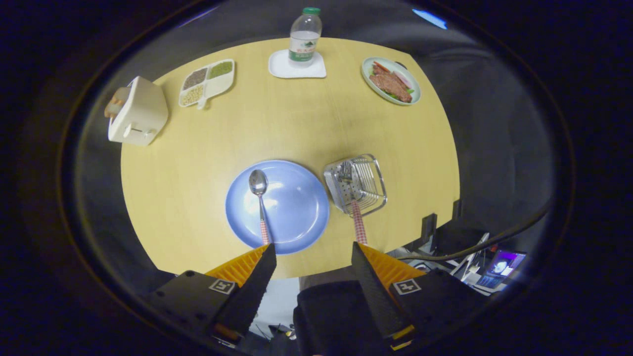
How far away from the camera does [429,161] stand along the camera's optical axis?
405mm

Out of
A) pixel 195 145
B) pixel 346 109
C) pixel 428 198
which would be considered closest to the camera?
pixel 195 145

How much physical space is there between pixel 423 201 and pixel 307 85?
475mm

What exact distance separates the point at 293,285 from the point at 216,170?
1173mm

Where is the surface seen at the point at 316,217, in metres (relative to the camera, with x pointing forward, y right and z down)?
(0.331, -0.006, 0.077)

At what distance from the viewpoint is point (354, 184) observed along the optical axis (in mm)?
348

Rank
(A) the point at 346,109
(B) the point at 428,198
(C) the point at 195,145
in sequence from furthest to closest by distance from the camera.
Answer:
1. (B) the point at 428,198
2. (A) the point at 346,109
3. (C) the point at 195,145

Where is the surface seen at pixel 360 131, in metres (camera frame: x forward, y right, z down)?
(0.357, 0.098, -0.146)

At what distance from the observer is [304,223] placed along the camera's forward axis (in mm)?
331

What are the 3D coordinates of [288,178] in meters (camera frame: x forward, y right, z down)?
(0.319, -0.062, -0.015)

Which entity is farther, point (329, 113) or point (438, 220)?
point (438, 220)

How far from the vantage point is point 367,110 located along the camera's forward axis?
1.178 ft

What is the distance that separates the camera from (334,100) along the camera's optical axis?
339mm

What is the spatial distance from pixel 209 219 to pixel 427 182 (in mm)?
584

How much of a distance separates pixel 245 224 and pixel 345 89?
43.8 cm

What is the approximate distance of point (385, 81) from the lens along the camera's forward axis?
0.332m

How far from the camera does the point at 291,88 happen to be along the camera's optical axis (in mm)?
315

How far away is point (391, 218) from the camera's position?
0.380m

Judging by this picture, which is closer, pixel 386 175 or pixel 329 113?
pixel 329 113

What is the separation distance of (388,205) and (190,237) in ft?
1.668

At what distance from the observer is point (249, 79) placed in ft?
0.945

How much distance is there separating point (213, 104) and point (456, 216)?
848 mm

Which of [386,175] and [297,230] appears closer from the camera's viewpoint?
[297,230]
